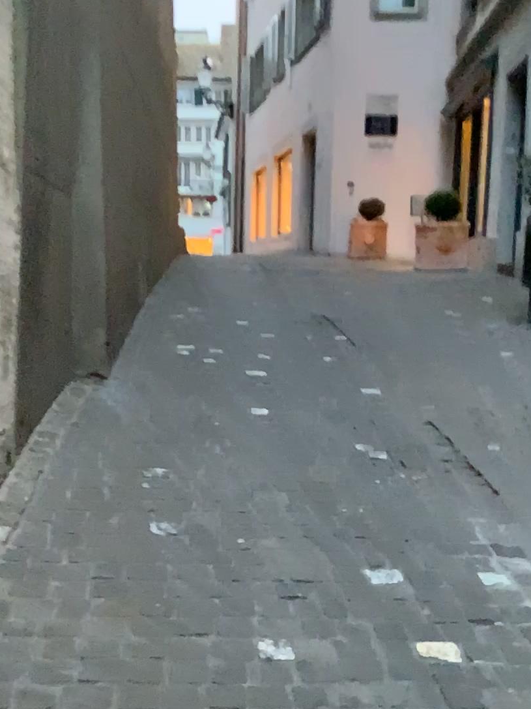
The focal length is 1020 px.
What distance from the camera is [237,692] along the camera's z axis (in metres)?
2.25

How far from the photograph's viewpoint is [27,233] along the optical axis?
13.2 ft

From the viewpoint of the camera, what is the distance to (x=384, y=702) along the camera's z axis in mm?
2251

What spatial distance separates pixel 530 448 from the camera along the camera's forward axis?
422 centimetres

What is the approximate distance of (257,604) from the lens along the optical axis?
106 inches

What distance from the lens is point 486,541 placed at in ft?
10.6

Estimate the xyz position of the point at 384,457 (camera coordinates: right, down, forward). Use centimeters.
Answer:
(47, 41, 402)

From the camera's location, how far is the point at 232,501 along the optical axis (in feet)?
11.2

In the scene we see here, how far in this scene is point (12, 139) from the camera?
12.1 ft

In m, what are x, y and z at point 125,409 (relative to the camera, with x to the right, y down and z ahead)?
(-0.63, 0.25, 4.57)

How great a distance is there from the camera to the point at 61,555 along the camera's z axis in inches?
114
